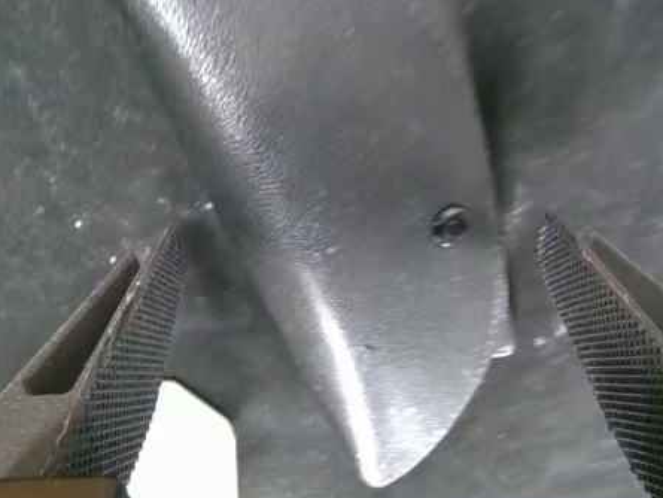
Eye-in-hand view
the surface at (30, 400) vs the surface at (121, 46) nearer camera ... surface at (30, 400)
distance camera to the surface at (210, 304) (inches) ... 5.9
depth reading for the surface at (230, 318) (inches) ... 6.0
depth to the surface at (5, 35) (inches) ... 4.0
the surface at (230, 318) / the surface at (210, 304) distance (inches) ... 0.3
